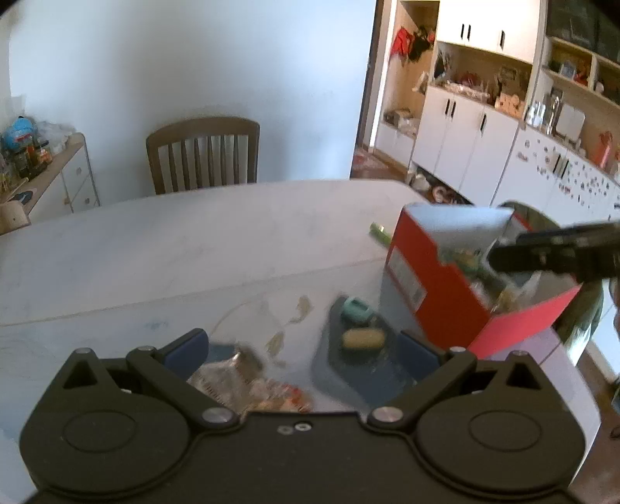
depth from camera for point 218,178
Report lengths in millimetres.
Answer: That's 1084 millimetres.
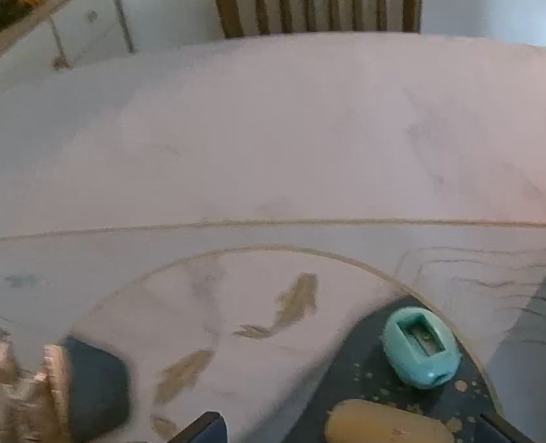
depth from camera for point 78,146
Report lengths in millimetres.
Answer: That's 406 millimetres.
